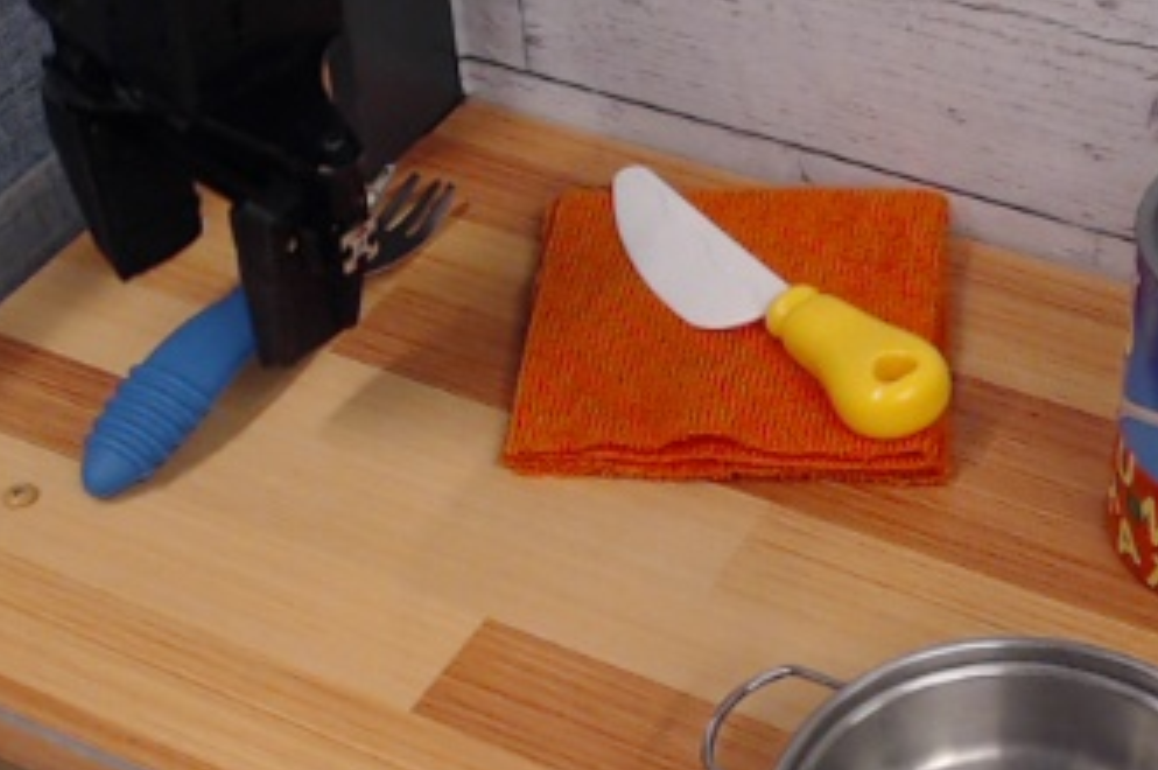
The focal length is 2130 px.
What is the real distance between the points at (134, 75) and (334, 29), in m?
0.046
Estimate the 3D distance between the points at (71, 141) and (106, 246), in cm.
3.1
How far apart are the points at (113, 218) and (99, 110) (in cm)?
3.0
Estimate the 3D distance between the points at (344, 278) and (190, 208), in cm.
6.0
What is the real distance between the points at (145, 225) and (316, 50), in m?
0.076
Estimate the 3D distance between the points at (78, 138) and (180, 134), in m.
0.027
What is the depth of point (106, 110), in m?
0.493
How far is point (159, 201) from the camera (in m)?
0.520
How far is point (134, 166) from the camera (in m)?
0.508
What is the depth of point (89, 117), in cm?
48.9
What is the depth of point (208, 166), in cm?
47.9
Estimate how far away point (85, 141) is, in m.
0.492
